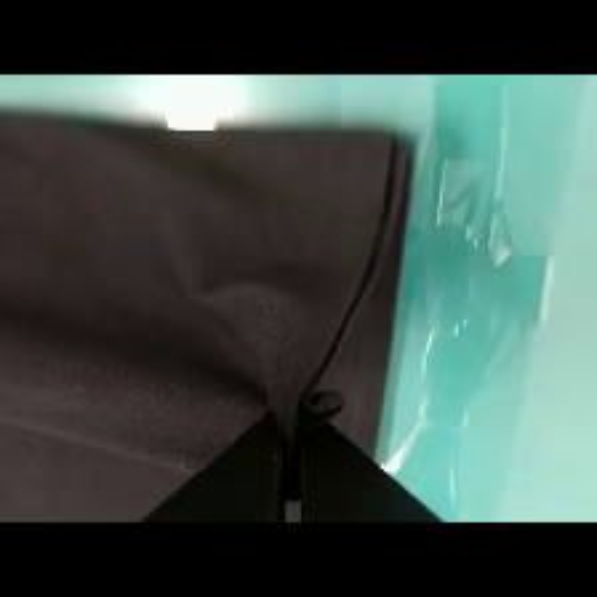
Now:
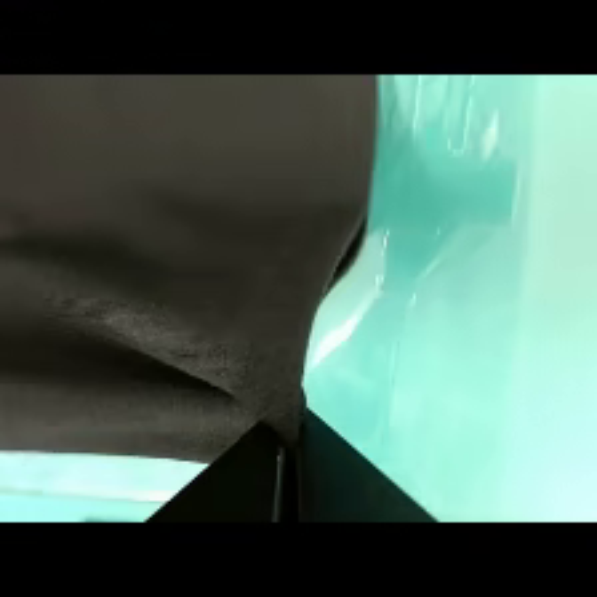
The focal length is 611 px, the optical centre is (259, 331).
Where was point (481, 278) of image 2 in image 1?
out of view
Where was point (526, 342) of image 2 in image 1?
out of view
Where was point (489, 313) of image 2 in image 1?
out of view
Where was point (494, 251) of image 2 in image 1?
out of view
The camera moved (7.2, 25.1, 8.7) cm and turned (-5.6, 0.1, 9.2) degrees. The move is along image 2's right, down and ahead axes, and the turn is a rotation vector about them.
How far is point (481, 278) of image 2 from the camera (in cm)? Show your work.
Same point in image 1: out of view, so can't triangulate
Estimated depth ~ 25.5 cm
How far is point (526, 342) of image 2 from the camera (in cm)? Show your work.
Same point in image 1: out of view, so can't triangulate
Estimated depth ~ 26.3 cm
